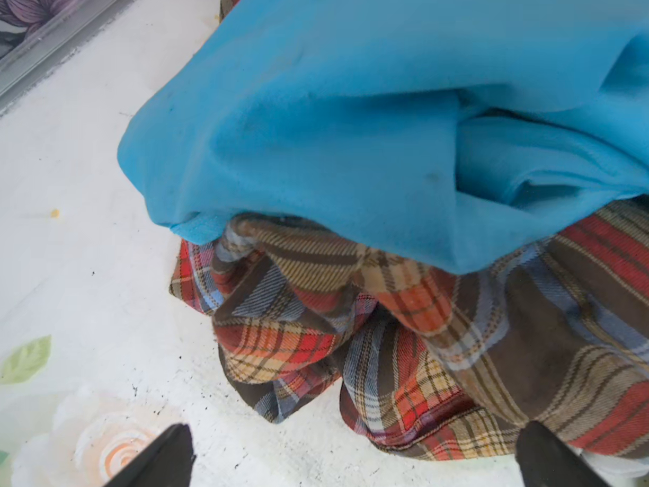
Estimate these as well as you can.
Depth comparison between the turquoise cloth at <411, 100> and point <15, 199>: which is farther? point <15, 199>
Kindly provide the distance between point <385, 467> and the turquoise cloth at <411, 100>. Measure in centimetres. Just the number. 23.1
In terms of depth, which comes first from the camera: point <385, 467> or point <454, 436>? point <454, 436>
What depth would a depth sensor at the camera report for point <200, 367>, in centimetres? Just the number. 22.6
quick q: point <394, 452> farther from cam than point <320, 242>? Yes
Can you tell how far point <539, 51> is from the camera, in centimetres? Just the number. 8.0
